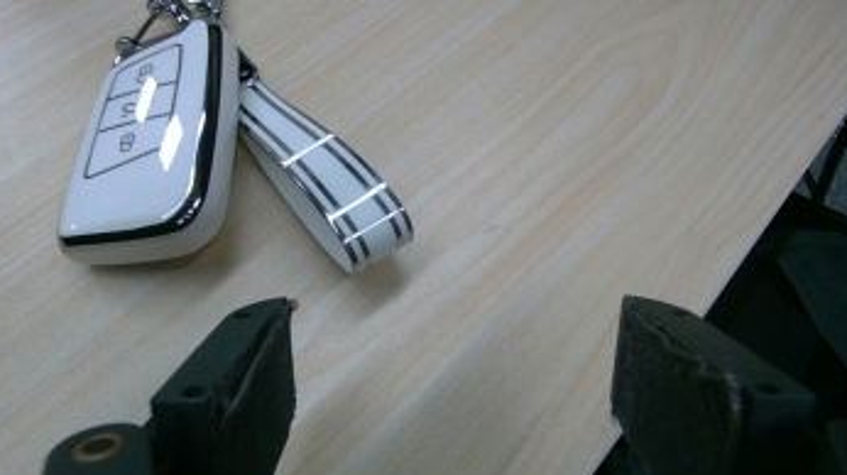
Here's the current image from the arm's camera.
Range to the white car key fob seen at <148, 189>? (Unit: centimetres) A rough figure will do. 12
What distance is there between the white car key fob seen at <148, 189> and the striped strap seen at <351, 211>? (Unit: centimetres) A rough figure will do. 5
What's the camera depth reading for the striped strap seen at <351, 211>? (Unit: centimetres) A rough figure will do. 12
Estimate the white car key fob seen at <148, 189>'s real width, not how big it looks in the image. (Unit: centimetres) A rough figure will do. 4
